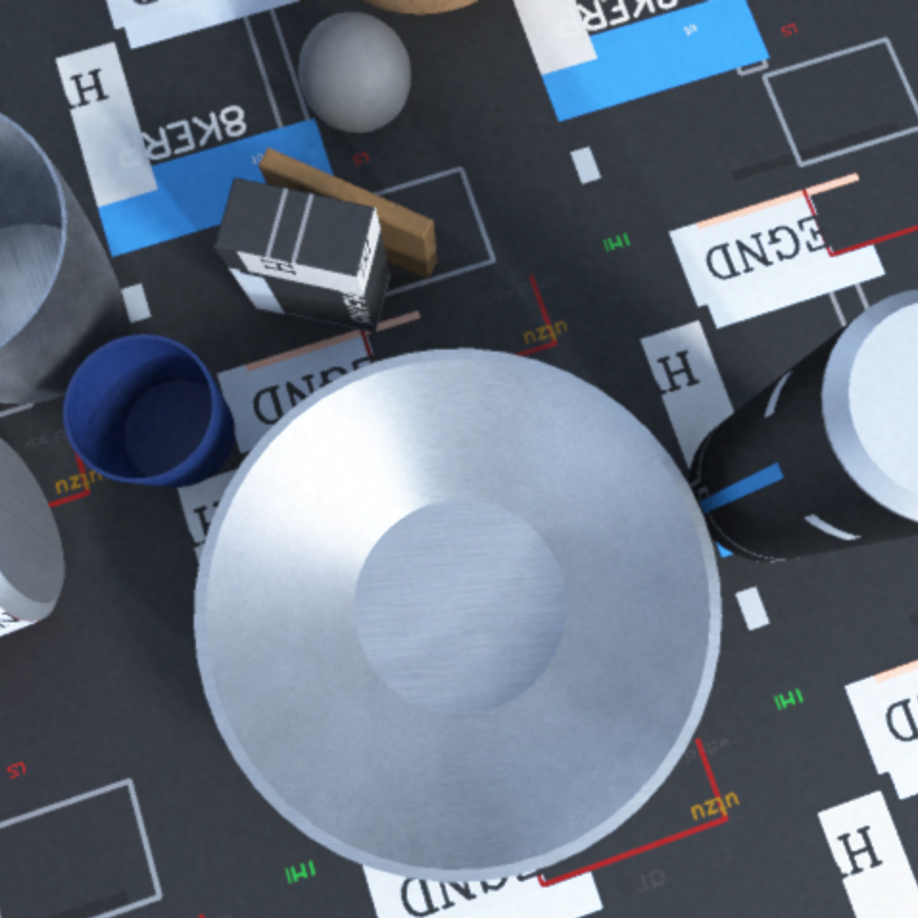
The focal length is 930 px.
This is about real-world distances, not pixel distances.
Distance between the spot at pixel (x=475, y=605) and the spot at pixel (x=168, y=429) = 0.124 m
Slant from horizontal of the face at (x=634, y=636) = 44°
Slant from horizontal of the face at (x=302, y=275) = 90°
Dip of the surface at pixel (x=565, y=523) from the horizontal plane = 43°
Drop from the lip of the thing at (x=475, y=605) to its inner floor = 0.038 m
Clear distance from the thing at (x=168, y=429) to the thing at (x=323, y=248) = 0.029 m
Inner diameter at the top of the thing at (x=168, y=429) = 0.045 m
